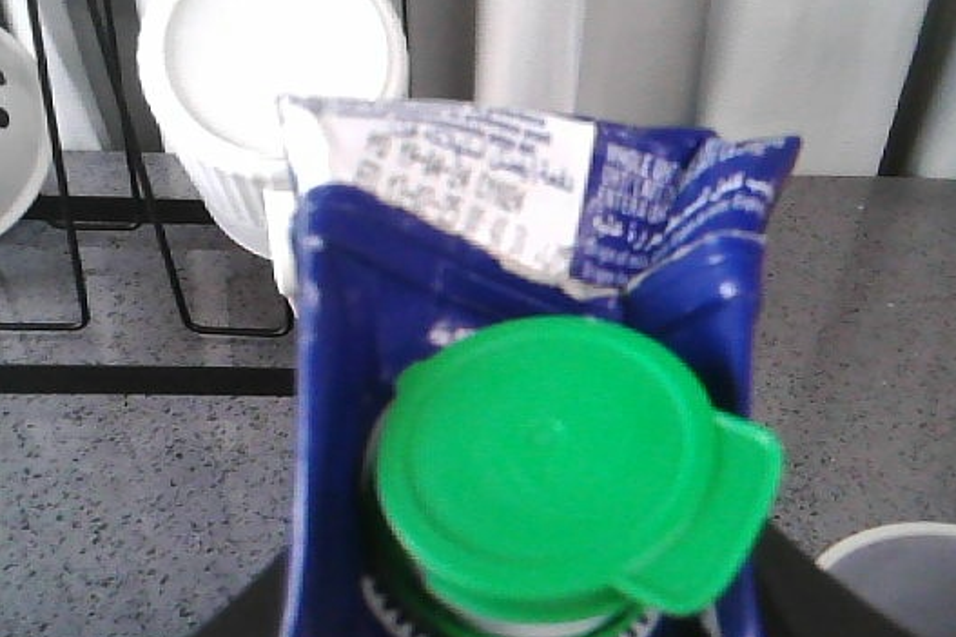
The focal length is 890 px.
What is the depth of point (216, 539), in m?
0.31
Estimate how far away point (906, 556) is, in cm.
23.1
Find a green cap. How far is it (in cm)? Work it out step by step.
Pixel: (563, 478)
Endpoints: (376, 470), (779, 470)
Apparent size = 779 - 376 = 403 px
Physical size ~ 3.4 cm
Distance = focal length * physical size / apparent size = 890 * 3.4 / 403 = 7.5 cm
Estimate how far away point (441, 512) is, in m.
0.07
